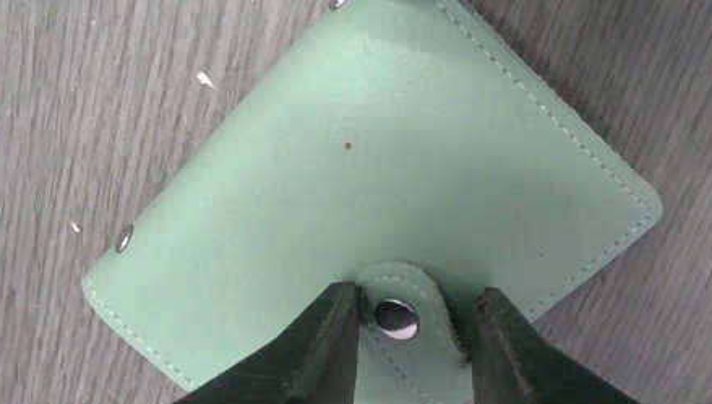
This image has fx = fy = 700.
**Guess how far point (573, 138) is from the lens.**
12.9 cm

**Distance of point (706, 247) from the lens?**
15.0 cm

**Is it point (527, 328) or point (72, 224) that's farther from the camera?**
Point (72, 224)

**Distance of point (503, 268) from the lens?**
14.1 cm

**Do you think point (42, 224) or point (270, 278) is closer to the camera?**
Point (270, 278)

